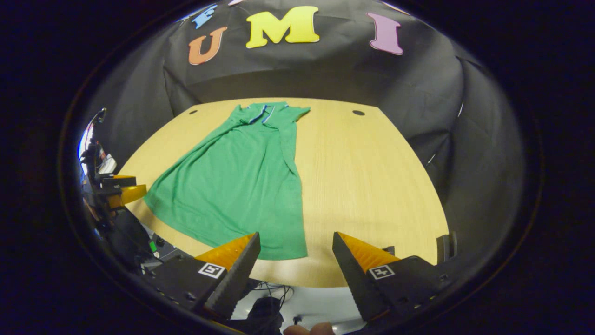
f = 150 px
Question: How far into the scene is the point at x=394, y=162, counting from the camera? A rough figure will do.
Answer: 32 centimeters

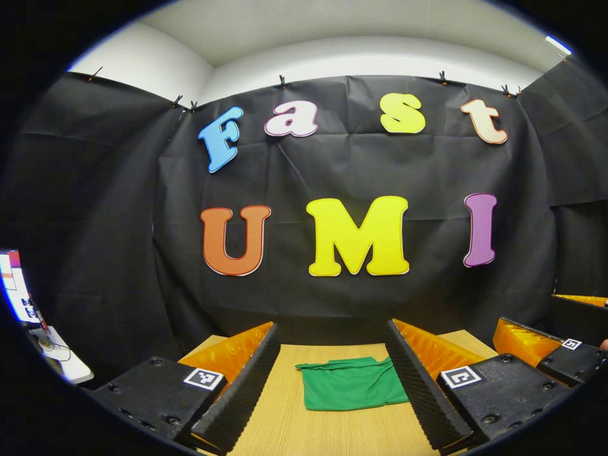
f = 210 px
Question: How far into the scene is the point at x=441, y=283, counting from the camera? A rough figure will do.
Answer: 57 centimeters

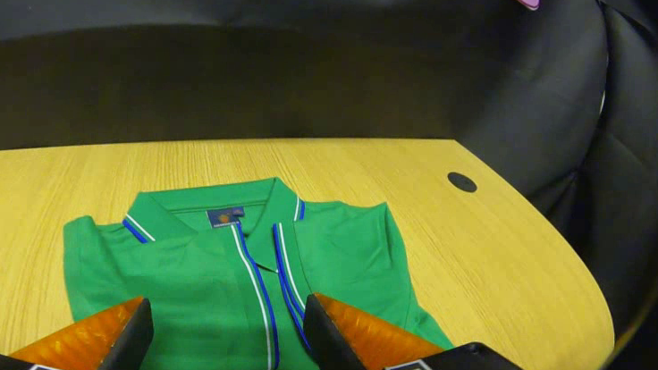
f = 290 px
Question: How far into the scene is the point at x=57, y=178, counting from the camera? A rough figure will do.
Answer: 21 centimeters

